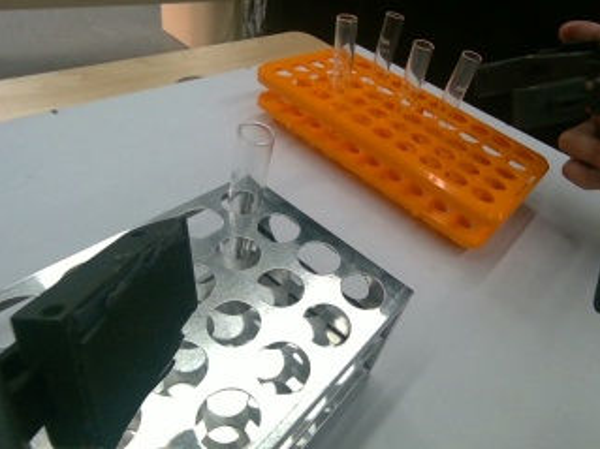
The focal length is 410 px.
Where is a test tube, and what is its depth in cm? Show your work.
Position in the image: (252, 147)
Edge pixels: (234, 165), (266, 171)
Apparent size = √((266 − 234)² + (171 − 165)²) = 33 px
Physical size ≈ 1.3 cm
Distance from the camera = focal length × physical size / apparent size = 410 × 1.3 / 33 = 16.2 cm
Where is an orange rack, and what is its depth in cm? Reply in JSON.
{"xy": [452, 171], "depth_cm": 30.2}
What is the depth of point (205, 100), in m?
0.39
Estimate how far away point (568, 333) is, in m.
0.28
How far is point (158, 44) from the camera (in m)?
1.93
